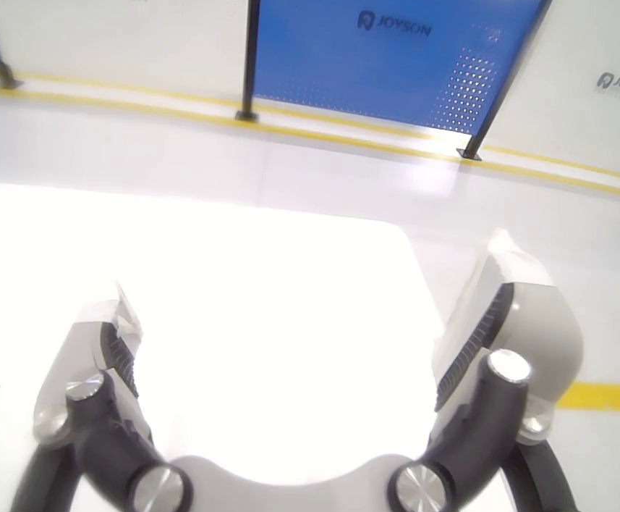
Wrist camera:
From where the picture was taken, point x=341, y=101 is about two hundred two centimetres away.
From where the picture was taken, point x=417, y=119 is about two hundred ten centimetres away.
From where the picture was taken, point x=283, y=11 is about one hundred seventy-one centimetres away.
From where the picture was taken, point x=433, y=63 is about one hundred eighty-seven centimetres away.
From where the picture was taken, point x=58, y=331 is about twenty-nine centimetres away.
